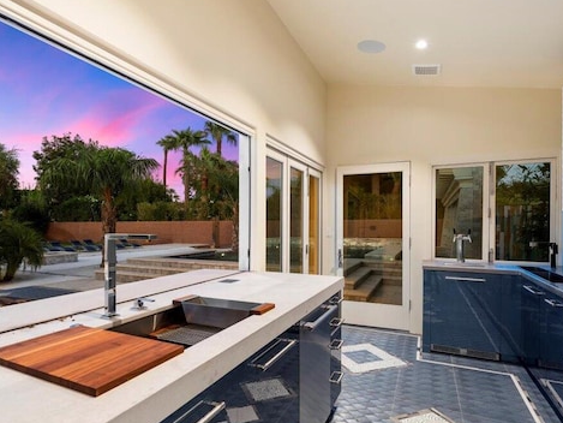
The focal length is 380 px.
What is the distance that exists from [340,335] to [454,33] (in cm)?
266

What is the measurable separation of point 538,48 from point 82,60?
11.5 ft

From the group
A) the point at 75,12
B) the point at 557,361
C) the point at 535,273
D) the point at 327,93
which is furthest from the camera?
the point at 327,93

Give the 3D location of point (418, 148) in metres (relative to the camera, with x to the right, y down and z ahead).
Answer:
(1.65, -0.76, 4.75)

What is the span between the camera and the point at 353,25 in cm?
350

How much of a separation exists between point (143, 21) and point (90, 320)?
1.41 meters

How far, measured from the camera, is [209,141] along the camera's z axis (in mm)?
2653

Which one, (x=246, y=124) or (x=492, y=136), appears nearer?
(x=246, y=124)

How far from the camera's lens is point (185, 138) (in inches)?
92.9

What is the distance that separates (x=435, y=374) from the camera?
3431 mm

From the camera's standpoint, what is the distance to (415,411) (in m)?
2.72

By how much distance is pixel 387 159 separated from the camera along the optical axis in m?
4.89

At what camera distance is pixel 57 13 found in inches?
55.8

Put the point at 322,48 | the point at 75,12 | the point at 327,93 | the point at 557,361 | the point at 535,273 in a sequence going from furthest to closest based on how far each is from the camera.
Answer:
the point at 327,93, the point at 322,48, the point at 535,273, the point at 557,361, the point at 75,12

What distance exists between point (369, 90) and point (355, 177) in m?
1.10

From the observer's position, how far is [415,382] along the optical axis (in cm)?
323

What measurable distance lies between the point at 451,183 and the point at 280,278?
9.50ft

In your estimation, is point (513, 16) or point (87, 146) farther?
point (513, 16)

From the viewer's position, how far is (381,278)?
4.97 metres

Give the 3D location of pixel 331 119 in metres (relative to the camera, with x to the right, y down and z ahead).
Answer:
(0.67, -1.22, 5.21)

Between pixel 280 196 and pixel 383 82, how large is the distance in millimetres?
2098

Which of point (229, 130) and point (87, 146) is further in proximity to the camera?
point (229, 130)

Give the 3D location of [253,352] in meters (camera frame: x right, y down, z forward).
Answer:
(-0.11, 0.53, 1.42)
